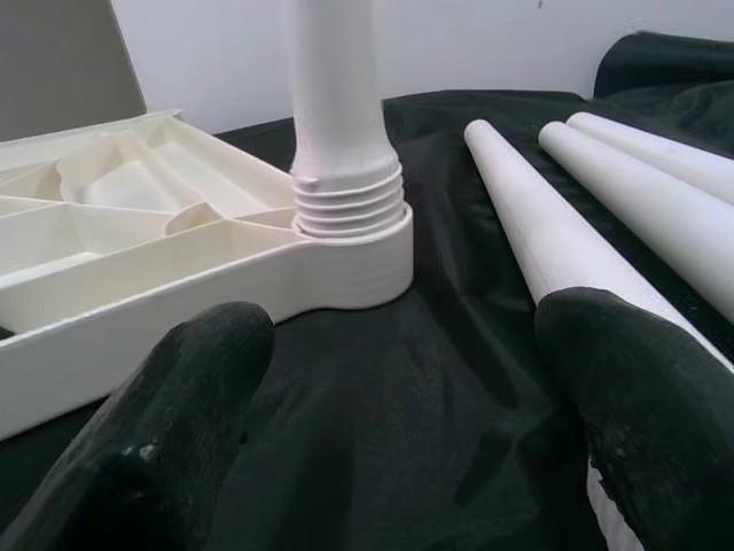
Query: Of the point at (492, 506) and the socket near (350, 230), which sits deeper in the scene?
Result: Looks like the socket near (350, 230).
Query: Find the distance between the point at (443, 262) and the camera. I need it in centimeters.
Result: The point at (443, 262) sits about 22 cm away.
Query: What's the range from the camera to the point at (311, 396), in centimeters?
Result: Around 15 cm.
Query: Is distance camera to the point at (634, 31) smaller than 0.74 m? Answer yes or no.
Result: Yes.
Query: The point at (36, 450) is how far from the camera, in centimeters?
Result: Maybe 14 cm.
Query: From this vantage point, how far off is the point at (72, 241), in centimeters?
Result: I'd estimate 26 cm.
